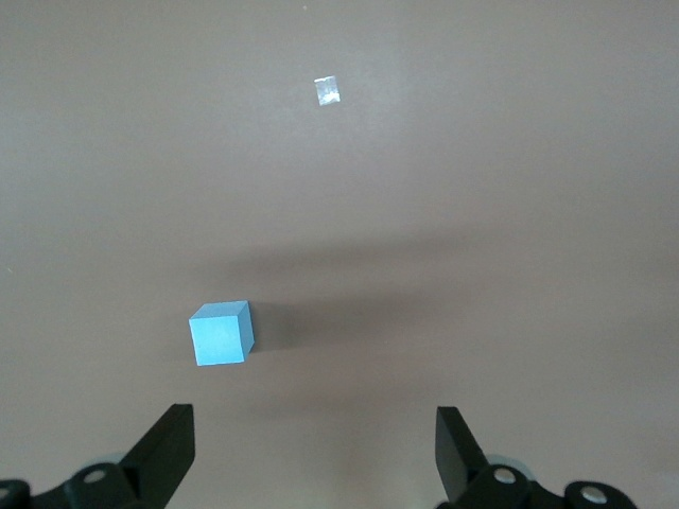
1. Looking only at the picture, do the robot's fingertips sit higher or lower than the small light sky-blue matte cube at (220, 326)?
lower
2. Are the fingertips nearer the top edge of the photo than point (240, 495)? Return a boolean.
true
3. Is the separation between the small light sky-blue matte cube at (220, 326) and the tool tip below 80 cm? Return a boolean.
true
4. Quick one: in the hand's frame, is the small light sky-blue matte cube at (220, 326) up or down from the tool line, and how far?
down: 4.8 cm
